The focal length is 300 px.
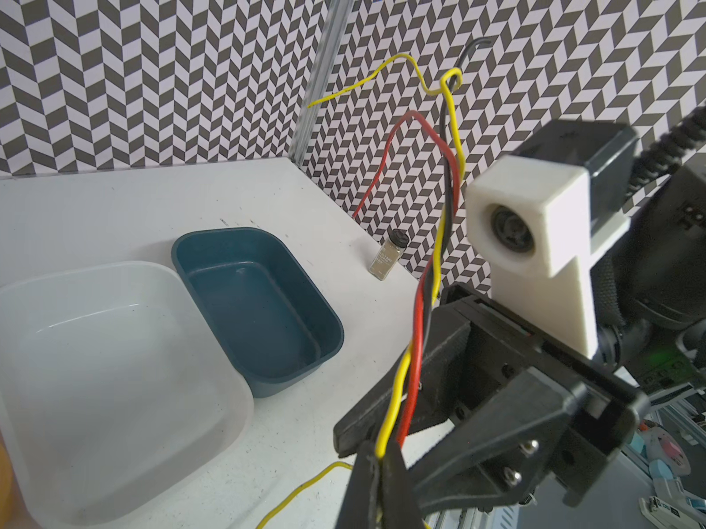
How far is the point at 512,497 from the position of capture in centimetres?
12.2

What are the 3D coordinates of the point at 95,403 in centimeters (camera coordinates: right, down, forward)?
(-27.7, 14.1, 32.8)

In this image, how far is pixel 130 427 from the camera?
12.71 inches

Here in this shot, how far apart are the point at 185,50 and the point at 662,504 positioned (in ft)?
3.76

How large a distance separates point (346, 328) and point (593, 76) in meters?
0.58

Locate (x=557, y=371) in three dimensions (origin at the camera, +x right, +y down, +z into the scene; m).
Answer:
(0.089, 0.044, 0.121)

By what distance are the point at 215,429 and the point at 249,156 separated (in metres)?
0.64

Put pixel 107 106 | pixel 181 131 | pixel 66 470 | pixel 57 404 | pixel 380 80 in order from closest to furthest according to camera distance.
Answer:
1. pixel 66 470
2. pixel 57 404
3. pixel 107 106
4. pixel 181 131
5. pixel 380 80

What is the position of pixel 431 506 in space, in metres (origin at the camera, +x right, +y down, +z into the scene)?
(0.031, 0.092, 0.111)

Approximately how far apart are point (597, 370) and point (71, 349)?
49.2 centimetres

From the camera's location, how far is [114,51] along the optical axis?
492mm

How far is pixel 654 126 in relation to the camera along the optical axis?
461 mm

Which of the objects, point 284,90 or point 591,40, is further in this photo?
point 284,90

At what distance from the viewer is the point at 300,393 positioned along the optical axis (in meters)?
0.43

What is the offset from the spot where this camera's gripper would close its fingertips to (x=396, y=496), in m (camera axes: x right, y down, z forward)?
(0.004, -0.009, -0.025)

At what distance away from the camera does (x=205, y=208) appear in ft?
2.07

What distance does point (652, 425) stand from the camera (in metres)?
0.64

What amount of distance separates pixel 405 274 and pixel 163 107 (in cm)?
60.3

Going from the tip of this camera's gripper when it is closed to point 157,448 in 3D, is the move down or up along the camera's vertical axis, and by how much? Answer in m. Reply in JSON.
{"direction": "down", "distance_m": 0.128}

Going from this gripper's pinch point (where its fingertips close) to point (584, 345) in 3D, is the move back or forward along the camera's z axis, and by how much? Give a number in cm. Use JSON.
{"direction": "forward", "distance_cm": 3.5}

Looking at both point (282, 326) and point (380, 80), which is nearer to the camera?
point (282, 326)

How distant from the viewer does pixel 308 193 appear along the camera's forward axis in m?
0.85

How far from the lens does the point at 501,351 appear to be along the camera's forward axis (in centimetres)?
13.7

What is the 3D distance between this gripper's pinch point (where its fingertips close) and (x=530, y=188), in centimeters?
9.7

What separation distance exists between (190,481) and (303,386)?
17.7 cm

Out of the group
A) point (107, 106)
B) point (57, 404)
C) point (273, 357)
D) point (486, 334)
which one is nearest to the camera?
point (486, 334)

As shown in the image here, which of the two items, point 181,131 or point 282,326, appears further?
point 181,131
